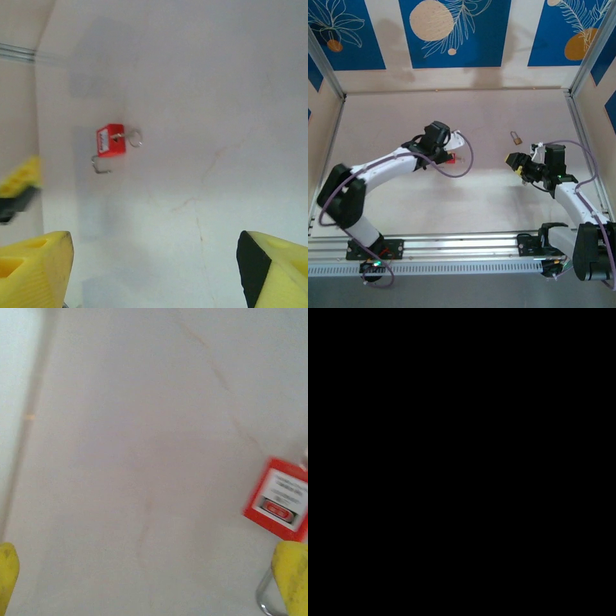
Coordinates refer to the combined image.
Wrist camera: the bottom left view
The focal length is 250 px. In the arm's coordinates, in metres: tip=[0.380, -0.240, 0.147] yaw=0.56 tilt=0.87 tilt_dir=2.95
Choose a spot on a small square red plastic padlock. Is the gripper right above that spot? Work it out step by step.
Small square red plastic padlock: at (287, 498)
Where the gripper would land: (254, 519)
Error right in the image ≈ 0.027 m
Error up in the image ≈ 0.017 m
Image right, in the arm's axes = (cos(yaw), sin(yaw)) = (cos(0.56), sin(0.56)) = (0.847, 0.531)
Image up, in the arm's axes = (-sin(yaw), cos(yaw)) = (-0.531, 0.847)
Move = error right × image right + error up × image up = 0.027 × (0.847, 0.531) + 0.017 × (-0.531, 0.847) = (0.014, 0.029) m
New position = tip + move = (0.380, -0.240) + (0.014, 0.029) = (0.394, -0.211) m
Distance to move = √(0.014² + 0.029²) = 0.032 m
Lined up (within 0.02 m)? 0.032 ≥ 0.02, so no
